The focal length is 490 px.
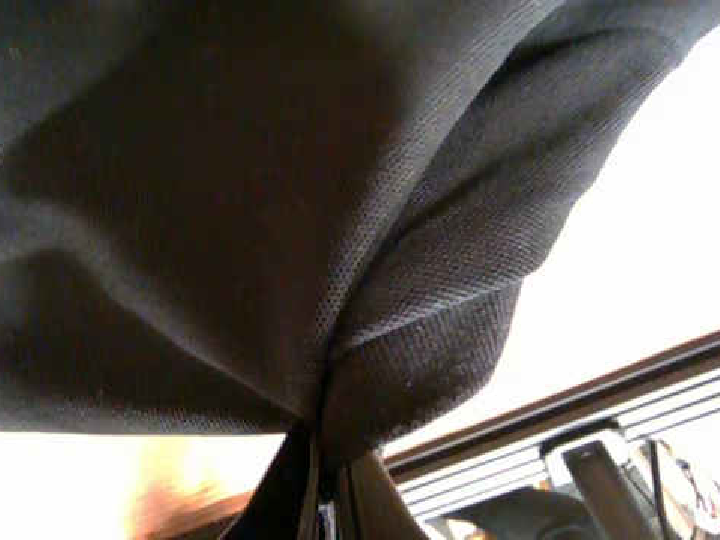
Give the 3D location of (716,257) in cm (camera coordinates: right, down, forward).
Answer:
(15.8, -0.6, 22.5)

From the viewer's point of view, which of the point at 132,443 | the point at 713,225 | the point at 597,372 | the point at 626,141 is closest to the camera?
the point at 626,141

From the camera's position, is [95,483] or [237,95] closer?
[237,95]

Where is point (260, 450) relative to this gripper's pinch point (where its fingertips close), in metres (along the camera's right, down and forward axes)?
(-0.049, 0.067, 0.173)

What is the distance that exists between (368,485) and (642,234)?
0.612 feet

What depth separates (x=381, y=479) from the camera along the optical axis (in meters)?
0.069

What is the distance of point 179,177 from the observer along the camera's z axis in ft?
0.410

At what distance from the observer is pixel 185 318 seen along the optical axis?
0.126 metres

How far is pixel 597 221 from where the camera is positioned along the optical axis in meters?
0.197

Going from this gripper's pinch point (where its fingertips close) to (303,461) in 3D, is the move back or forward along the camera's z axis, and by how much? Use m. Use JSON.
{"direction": "back", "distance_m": 0.021}

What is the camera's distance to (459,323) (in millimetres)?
102

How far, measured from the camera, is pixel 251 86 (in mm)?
118

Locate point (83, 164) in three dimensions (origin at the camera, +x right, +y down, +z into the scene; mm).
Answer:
(-74, -28, 126)

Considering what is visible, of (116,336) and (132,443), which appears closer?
(116,336)

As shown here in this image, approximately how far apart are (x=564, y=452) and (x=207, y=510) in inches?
8.68

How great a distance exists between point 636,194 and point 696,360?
13.2cm

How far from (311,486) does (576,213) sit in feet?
0.529

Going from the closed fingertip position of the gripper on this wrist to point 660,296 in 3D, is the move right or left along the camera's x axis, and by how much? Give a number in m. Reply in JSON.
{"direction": "right", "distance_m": 0.149}

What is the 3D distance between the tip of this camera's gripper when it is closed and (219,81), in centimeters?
8.9

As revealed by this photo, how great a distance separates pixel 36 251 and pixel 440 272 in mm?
115

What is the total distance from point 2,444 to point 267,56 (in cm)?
23.1

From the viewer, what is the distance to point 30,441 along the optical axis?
0.226 metres

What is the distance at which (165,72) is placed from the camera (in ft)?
0.394

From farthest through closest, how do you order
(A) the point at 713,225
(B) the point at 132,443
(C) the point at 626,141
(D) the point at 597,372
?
(D) the point at 597,372, (B) the point at 132,443, (A) the point at 713,225, (C) the point at 626,141

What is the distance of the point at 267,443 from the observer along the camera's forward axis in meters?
0.264

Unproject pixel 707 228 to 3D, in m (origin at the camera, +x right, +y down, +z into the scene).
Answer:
(0.145, -0.017, 0.211)

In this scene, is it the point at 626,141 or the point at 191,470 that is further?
the point at 191,470
